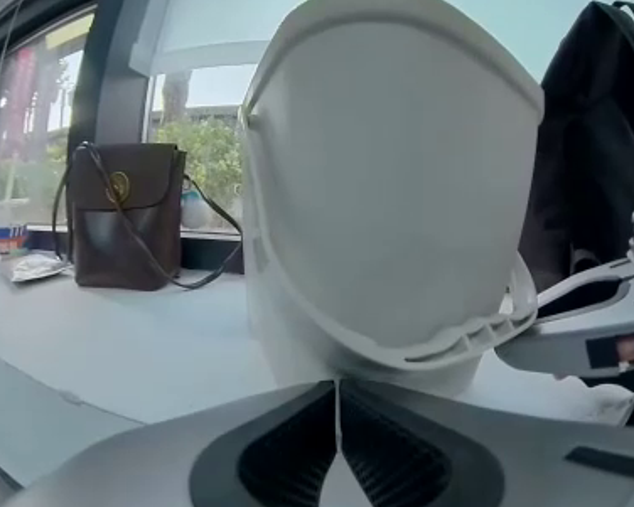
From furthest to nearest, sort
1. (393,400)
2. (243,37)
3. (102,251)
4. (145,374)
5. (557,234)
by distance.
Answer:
(243,37) → (102,251) → (557,234) → (145,374) → (393,400)

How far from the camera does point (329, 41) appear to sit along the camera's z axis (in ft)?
0.30

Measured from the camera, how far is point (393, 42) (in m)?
0.09

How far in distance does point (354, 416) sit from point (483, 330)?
76mm

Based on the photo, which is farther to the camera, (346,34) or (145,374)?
(145,374)

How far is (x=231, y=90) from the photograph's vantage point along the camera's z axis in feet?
1.38

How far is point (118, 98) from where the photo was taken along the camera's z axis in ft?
1.12

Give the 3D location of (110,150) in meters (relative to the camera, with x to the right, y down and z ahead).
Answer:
(-0.275, -0.137, 0.276)

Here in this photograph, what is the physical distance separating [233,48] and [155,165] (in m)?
0.28

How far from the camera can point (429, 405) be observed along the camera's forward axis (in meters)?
0.08

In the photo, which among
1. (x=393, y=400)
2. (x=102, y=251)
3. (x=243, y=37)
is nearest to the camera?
(x=393, y=400)

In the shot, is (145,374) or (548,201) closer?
(145,374)

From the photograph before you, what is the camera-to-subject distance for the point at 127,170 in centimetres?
28.0

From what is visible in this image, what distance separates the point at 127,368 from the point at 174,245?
201mm

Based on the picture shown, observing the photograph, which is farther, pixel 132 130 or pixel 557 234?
pixel 132 130

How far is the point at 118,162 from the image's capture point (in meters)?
0.28

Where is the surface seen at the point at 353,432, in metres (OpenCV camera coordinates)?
(0.014, 0.073, 0.090)

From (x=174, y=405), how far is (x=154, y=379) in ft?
0.10

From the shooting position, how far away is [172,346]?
0.622 ft

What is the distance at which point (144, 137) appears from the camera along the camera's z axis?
42.2cm

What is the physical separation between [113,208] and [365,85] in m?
0.33

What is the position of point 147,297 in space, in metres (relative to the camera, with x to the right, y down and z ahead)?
(-0.203, 0.052, 0.274)

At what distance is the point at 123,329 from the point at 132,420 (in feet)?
0.39
